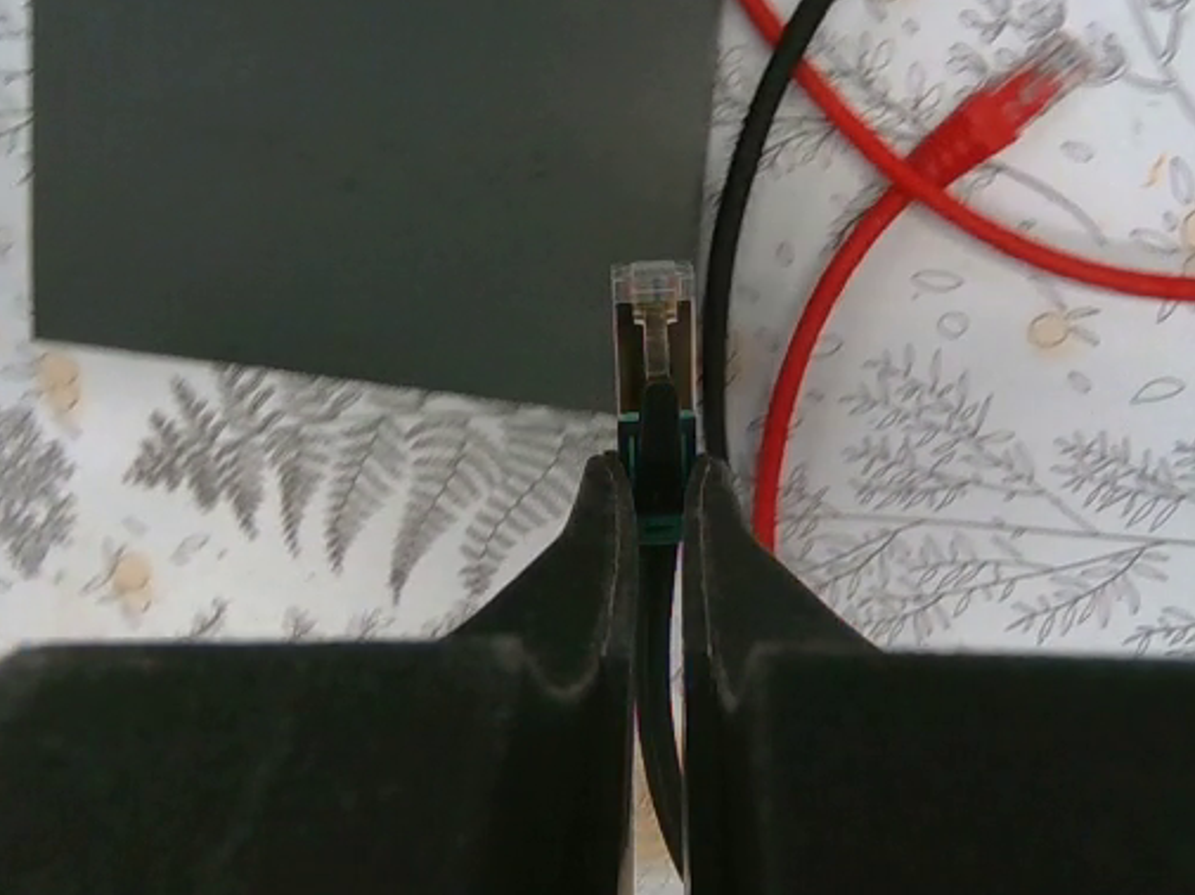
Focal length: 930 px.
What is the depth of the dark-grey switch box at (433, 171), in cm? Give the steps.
True size ~ 15.8 cm
Edge pixels: (34, 143), (699, 190)
Size in pixels = sqrt((699 - 34)**2 + (190 - 143)**2) = 667 px
Distance = focal length * true size / size in pixels = 930 * 15.8 / 667 = 22.0 cm
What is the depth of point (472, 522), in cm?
24.4
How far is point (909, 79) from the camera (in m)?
0.215
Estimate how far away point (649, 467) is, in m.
0.133
